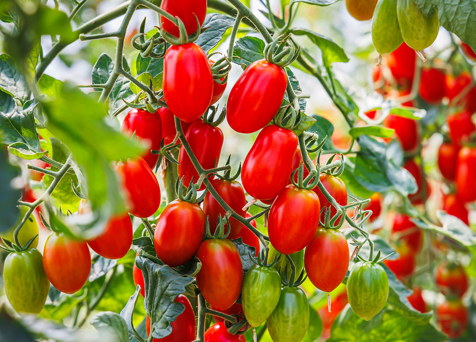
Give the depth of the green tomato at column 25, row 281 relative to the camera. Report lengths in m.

Around 0.366 metres.

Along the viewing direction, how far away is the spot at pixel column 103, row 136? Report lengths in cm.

Around 24.8 centimetres.

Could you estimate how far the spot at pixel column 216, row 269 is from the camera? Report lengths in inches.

Around 14.1 inches.

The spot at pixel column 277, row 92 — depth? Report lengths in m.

Around 0.357 metres.

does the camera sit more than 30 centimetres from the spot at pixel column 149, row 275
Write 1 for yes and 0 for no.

1

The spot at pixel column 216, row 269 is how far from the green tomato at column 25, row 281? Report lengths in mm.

Around 109 millimetres.

